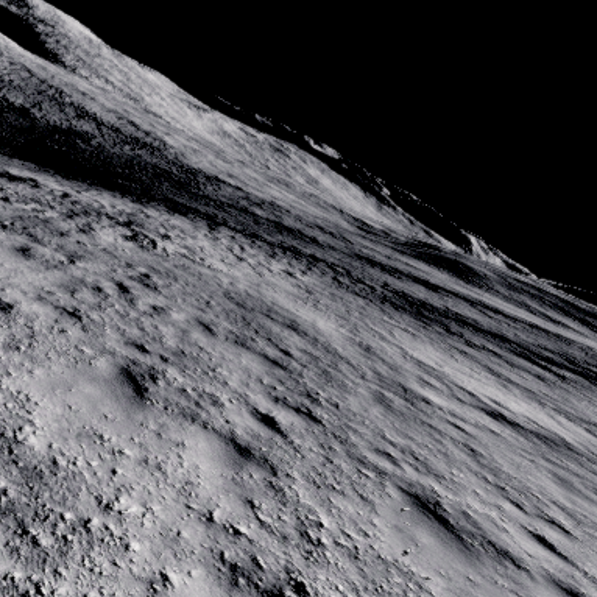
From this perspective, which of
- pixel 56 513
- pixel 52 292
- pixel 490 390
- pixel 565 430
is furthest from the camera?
pixel 490 390

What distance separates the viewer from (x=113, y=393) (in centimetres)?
589

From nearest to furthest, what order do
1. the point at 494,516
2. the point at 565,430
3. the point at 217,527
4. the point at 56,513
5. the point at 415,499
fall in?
the point at 56,513 → the point at 217,527 → the point at 415,499 → the point at 494,516 → the point at 565,430

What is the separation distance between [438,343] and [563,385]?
6.47m

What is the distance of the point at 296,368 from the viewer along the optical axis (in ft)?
33.8

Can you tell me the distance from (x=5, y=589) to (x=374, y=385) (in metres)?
9.32

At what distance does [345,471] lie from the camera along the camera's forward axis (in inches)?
259

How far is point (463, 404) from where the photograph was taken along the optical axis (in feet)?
45.6

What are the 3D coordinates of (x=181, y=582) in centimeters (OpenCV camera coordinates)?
(-83, 200, 364)

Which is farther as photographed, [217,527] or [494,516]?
[494,516]

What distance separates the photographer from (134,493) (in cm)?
434

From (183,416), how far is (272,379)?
2983 millimetres

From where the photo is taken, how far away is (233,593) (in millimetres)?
3756

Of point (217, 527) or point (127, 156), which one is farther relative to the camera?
point (127, 156)

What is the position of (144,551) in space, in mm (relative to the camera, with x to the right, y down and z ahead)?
(-1140, 1848, 3760)

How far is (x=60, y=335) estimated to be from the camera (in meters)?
6.87

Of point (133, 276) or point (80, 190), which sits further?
point (80, 190)

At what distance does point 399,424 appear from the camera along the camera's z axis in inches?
374

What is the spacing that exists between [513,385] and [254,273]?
38.5 ft

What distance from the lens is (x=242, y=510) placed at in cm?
479

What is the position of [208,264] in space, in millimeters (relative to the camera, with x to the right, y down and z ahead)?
(-3627, -1411, 19797)

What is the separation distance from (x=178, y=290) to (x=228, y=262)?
9938 mm

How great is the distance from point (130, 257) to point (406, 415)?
9.13 metres
